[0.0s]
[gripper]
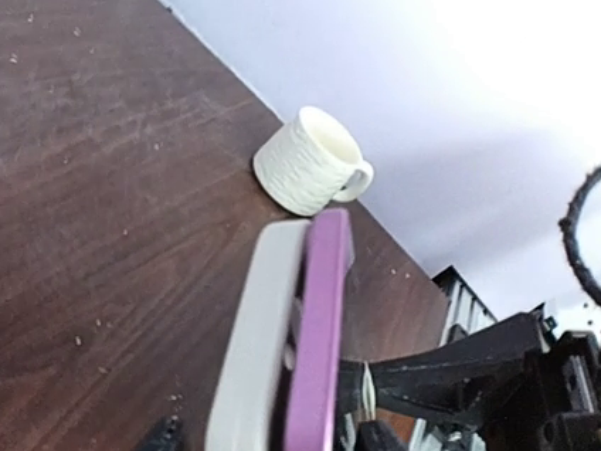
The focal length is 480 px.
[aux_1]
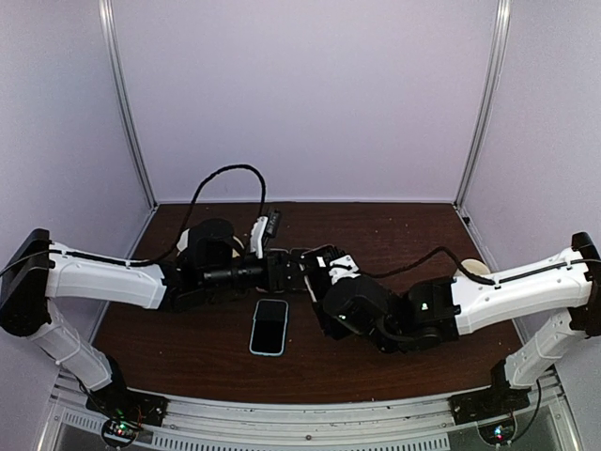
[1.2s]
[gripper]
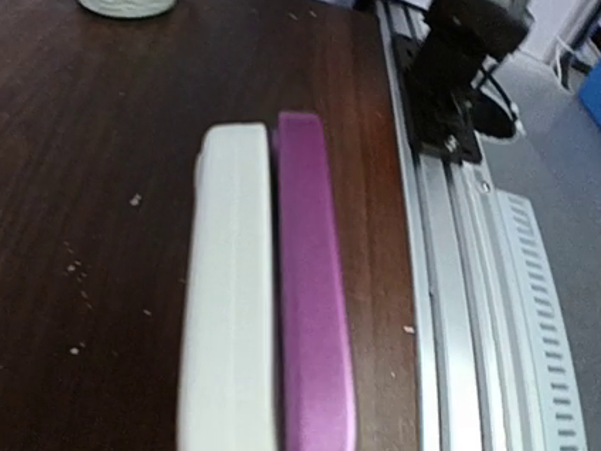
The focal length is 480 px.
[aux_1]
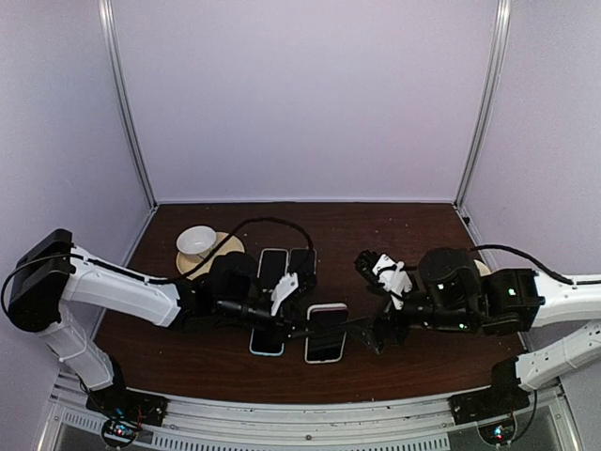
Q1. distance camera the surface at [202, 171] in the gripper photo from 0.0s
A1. Its depth is about 480 mm.

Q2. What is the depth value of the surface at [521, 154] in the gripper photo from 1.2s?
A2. It's about 441 mm away.

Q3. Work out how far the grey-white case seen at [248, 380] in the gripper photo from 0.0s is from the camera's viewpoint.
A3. It's 78 mm away.

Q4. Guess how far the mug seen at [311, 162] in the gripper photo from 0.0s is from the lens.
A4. Close to 497 mm.

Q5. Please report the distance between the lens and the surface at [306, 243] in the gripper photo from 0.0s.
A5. Close to 102 mm.

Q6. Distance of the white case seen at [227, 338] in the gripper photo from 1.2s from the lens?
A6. The white case seen at [227, 338] in the gripper photo from 1.2s sits about 55 mm away.

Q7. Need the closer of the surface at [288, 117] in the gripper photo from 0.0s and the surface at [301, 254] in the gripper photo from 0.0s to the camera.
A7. The surface at [301, 254] in the gripper photo from 0.0s.

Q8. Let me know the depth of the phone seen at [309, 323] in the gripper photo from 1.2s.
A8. I'd estimate 57 mm.

